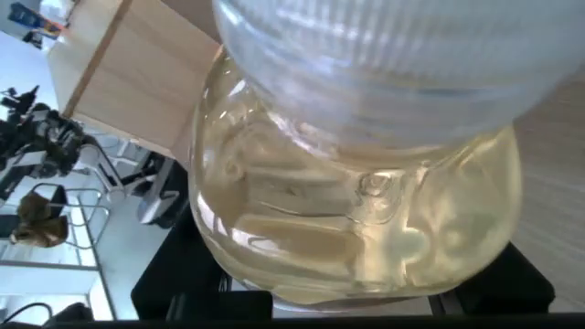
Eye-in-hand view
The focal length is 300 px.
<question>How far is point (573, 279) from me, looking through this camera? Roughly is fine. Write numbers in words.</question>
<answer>twenty-four centimetres</answer>
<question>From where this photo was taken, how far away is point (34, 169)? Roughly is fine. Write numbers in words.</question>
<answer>one hundred thirty-five centimetres</answer>
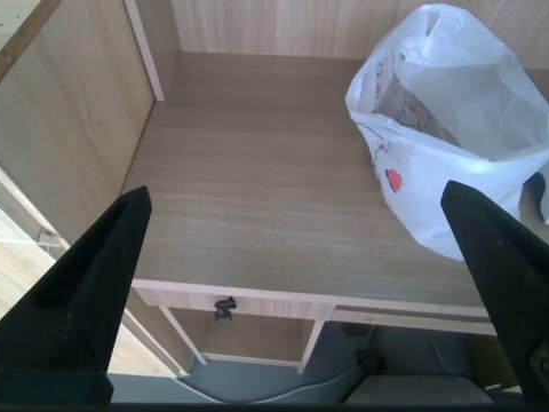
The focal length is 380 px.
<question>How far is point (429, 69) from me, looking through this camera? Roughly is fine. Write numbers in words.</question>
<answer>sixty-one centimetres</answer>
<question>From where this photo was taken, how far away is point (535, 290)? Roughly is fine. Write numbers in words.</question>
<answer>nine centimetres</answer>
